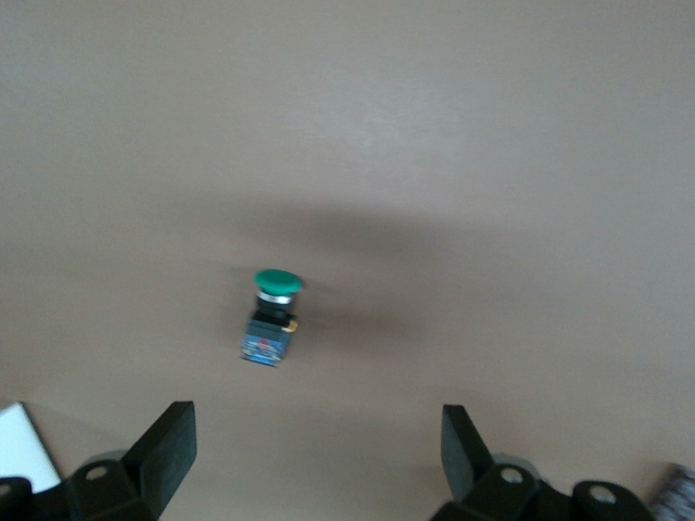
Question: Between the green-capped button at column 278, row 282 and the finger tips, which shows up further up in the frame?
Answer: the green-capped button at column 278, row 282

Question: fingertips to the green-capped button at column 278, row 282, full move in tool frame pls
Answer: left by 4.7 centimetres, up by 2.1 centimetres and forward by 19.1 centimetres

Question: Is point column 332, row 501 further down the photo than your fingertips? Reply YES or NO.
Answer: YES

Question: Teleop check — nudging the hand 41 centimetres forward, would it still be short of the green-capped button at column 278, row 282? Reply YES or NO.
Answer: NO

